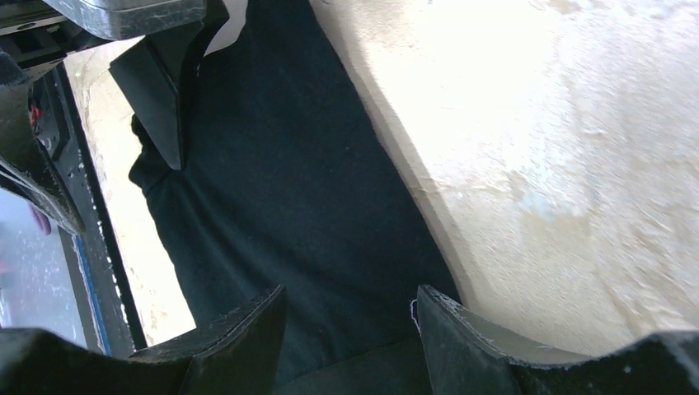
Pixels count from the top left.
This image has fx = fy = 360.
sideways offset of the cloth at (284, 209) from fingertips (meters): 0.04 left
the cloth at (284, 209) depth (from camera) (meters): 0.20
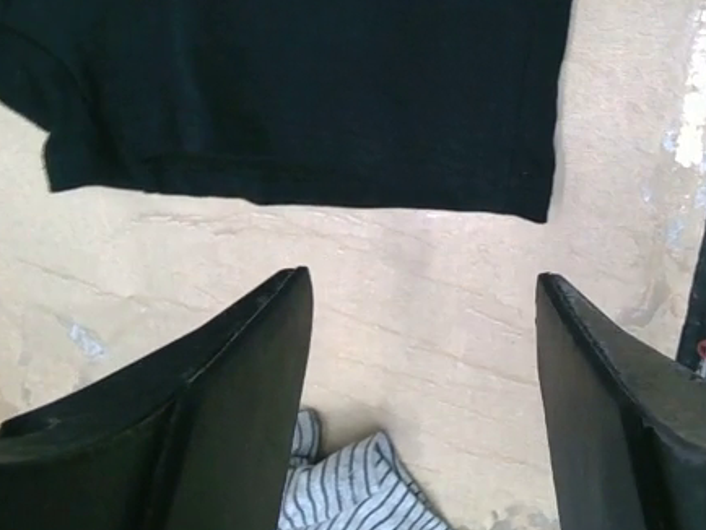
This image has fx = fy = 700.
sideways offset of the cloth at (353, 512) from fingertips (meters): 0.04 left
the cloth at (353, 512) depth (from camera) (meters): 0.31
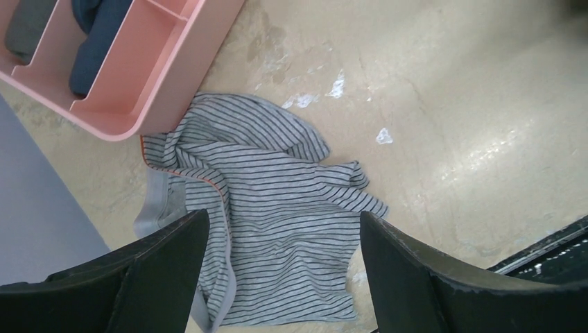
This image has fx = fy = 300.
sideways offset of the pink tray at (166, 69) from fingertips (meters): 0.10 left
the pink tray depth (from camera) (meters): 0.24
